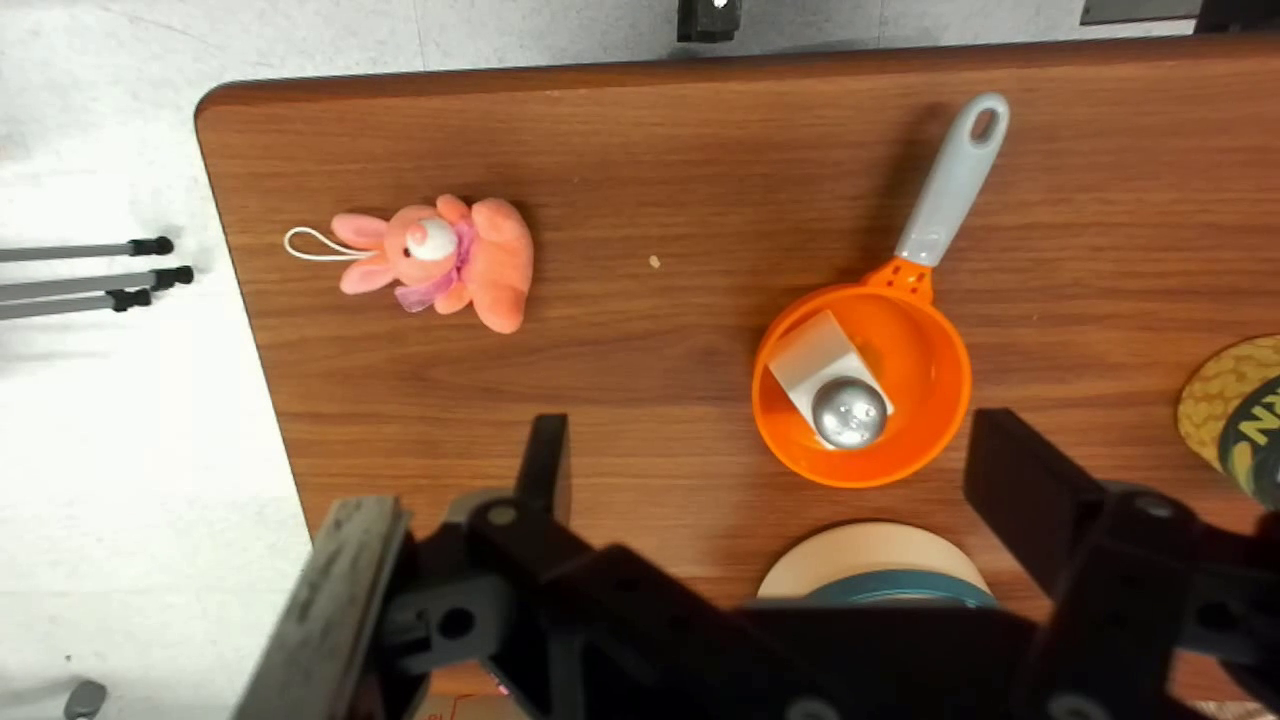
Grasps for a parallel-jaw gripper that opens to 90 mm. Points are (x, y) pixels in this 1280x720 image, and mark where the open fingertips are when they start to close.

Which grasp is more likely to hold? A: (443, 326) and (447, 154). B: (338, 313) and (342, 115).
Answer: A

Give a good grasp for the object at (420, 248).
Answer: [[431, 318], [436, 159]]

